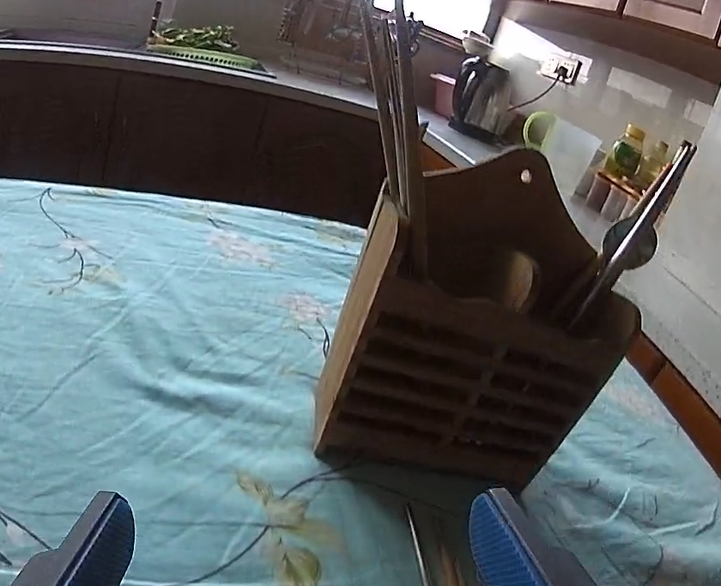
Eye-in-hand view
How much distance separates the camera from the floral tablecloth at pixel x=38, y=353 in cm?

27.4 cm

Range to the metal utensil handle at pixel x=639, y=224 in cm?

28.7 cm

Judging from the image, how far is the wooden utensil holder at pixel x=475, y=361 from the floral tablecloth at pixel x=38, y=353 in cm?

24.8 cm

